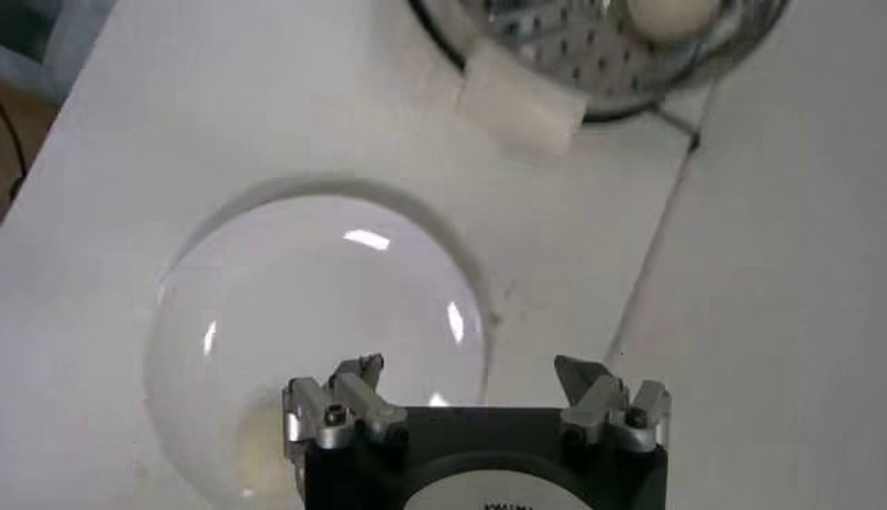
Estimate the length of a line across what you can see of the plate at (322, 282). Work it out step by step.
Real size ≈ 30.7 cm
Edge pixels: (154, 423), (449, 257)
Apparent size = √((449 - 154)² + (423 - 257)²) = 338 px
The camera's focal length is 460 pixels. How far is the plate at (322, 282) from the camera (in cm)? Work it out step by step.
Distance from the camera = focal length · real size / apparent size = 460 · 30.7 / 338 = 41.8 cm
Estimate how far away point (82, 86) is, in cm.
39.7
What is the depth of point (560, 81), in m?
0.286
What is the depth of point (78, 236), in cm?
39.8
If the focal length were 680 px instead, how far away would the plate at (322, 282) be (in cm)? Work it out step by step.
Distance from the camera = focal length · real size / apparent size = 680 · 30.7 / 338 = 61.8 cm
